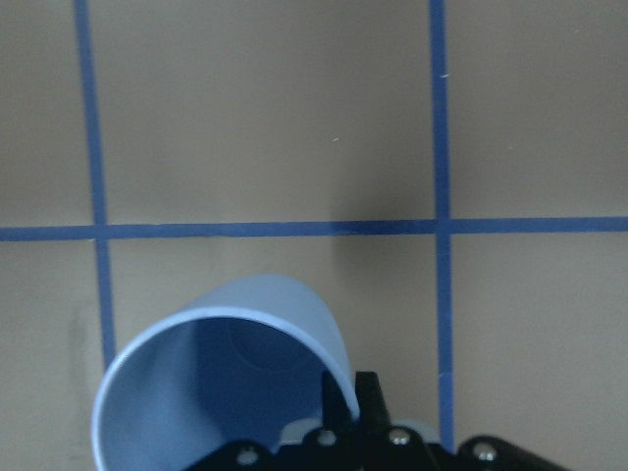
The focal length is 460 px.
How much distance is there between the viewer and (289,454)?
0.370 ft

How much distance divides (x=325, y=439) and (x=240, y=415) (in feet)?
0.321

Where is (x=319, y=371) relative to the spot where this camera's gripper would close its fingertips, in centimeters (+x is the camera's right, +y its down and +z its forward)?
(-1.0, 0.9, 6.5)

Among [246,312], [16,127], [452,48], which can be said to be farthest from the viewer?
[16,127]

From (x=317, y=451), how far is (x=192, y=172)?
23.4cm

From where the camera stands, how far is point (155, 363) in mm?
167

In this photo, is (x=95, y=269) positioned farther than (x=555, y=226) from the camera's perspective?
Yes

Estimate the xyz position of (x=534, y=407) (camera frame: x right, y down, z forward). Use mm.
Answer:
(146, 116, 306)

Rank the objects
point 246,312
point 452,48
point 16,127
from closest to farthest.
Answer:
point 246,312, point 452,48, point 16,127

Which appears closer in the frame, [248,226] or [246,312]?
[246,312]

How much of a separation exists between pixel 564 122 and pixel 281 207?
18.8 centimetres

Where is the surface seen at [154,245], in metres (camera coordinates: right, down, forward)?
(-0.111, 0.007, 0.313)

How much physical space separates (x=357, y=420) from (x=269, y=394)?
98 mm

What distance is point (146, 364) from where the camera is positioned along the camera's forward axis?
16.0cm

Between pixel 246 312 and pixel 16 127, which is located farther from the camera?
pixel 16 127

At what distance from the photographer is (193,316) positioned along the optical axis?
13.4 centimetres

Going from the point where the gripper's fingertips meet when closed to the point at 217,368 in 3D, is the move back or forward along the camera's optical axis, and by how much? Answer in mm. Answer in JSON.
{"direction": "forward", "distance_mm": 51}

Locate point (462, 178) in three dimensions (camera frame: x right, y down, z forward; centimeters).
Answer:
(9.4, -3.7, 29.4)

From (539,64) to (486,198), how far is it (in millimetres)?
89

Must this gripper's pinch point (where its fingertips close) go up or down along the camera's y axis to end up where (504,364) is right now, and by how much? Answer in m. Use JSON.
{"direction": "down", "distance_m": 0.028}

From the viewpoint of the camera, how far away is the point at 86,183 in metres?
0.312

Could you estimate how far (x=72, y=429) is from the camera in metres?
0.332

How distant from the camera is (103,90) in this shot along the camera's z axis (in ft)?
0.998

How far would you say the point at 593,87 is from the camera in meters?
0.282

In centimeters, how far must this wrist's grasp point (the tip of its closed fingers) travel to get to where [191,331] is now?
7.6

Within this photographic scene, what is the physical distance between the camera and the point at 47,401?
331 mm

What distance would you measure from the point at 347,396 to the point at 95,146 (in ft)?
0.855
